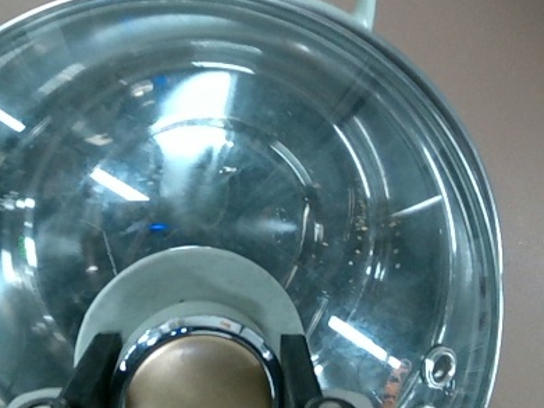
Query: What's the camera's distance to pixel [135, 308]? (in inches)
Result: 5.9 inches
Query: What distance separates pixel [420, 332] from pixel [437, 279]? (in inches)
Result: 0.8 inches
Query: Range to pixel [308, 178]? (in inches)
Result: 7.7 inches
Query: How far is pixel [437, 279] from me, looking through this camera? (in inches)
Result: 7.8 inches
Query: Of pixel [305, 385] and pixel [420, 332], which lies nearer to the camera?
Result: Pixel [305, 385]
